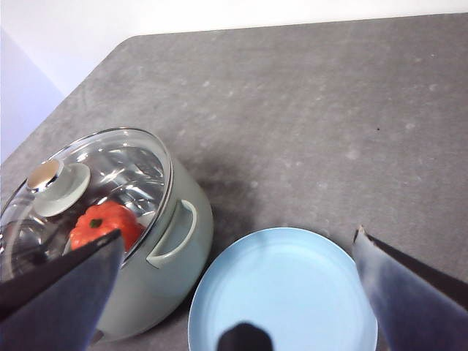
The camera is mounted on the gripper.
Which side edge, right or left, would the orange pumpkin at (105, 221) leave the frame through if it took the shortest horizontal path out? left
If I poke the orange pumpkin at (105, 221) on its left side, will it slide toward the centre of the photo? yes
